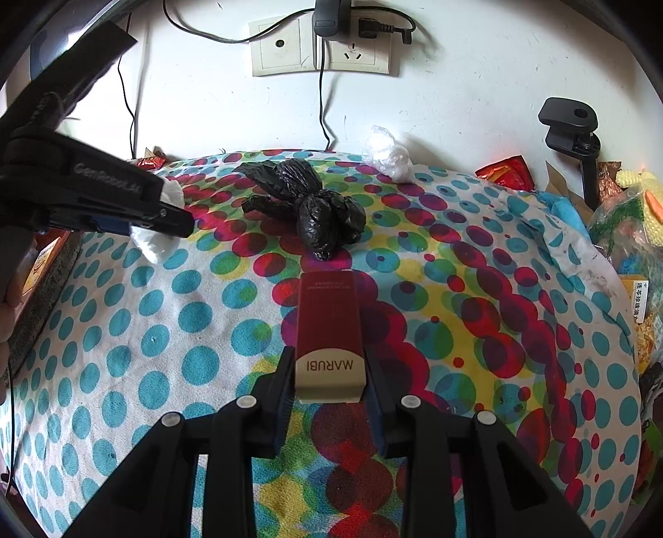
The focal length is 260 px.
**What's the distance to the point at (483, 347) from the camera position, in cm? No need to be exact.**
13 cm

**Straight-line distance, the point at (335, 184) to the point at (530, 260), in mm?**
206 mm

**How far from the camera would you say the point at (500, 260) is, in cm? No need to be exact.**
18 cm

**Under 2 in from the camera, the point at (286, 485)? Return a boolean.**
False

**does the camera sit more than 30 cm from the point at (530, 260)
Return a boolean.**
False

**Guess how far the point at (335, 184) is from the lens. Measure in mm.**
250 mm

